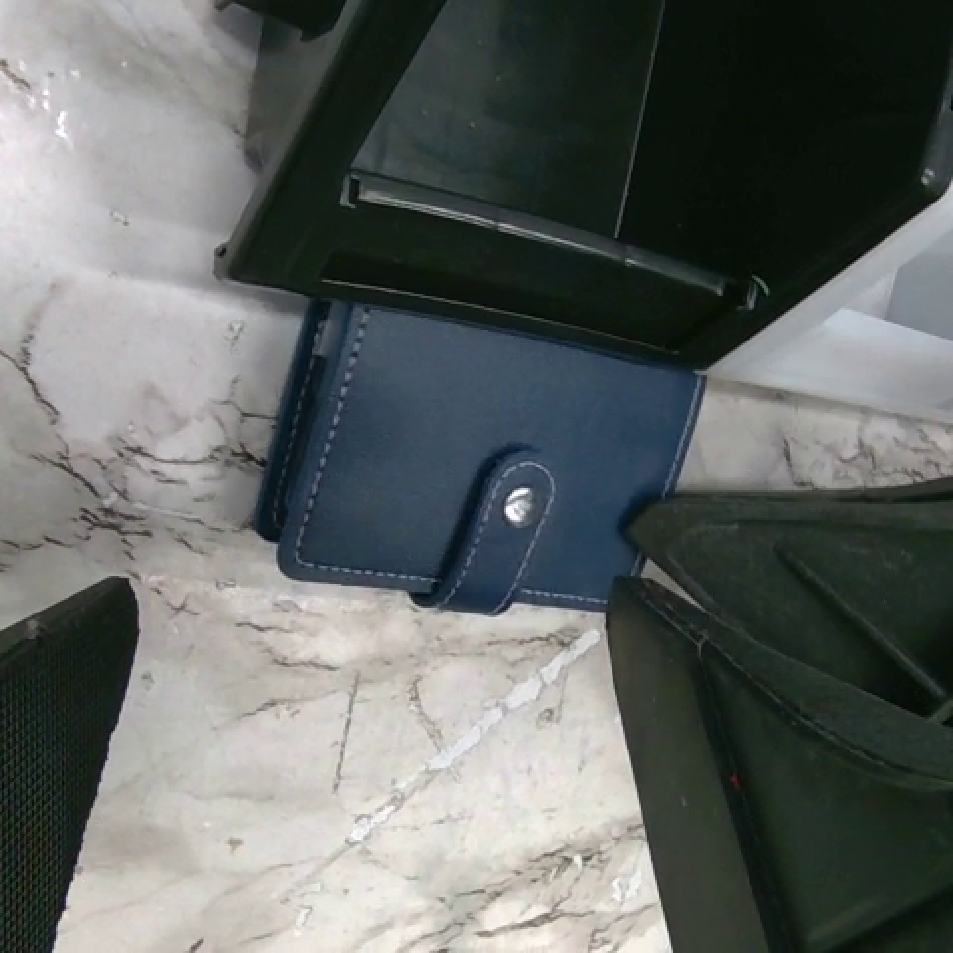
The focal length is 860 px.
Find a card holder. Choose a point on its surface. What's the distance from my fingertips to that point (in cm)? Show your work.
Where the fingertips would meet: pixel (370, 594), depth: about 14.9 cm
Card holder: pixel (477, 445), depth: about 19.2 cm
Ahead = object depth - fingertip depth = 19.2 - 14.9 = 4.3 cm
Right of the fingertips: about 2.2 cm
Down from the fingertips: about -2.8 cm
Total distance = sqrt(ahead^2 + right^2 + down^2) = sqrt(4.3^2 + 2.2^2 + (-2.8)^2) = 5.6 cm
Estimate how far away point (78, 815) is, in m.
0.123
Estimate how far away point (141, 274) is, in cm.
16.9
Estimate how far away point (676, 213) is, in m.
0.207
